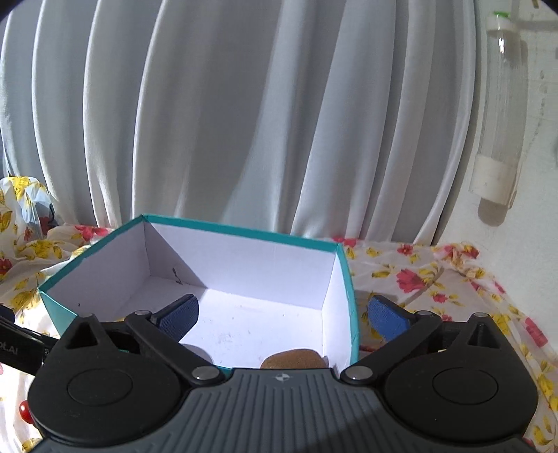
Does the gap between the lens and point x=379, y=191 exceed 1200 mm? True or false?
False.

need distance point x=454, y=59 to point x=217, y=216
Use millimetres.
Approx. 673 mm.

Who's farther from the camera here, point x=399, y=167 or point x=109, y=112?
Point x=399, y=167.

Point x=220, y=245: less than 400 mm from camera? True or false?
True.

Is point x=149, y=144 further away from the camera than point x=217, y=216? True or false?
False.

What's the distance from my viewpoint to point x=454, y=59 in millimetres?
Approx. 407 mm.

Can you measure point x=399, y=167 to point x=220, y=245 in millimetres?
Approx. 400 mm.

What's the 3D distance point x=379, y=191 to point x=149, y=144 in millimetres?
Approx. 472 mm.

